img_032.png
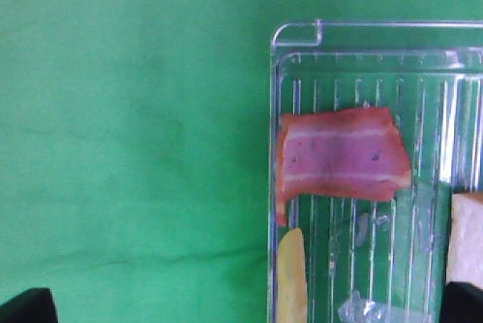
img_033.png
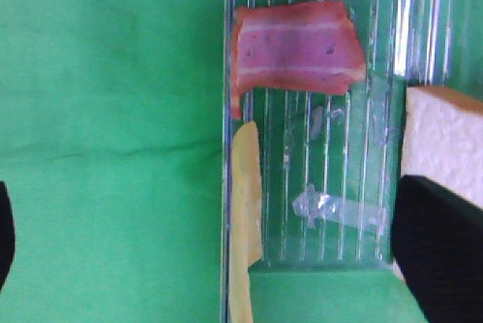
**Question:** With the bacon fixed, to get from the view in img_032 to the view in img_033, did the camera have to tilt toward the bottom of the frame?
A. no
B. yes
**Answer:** B

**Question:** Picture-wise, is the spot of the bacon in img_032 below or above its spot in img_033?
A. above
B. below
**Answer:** B

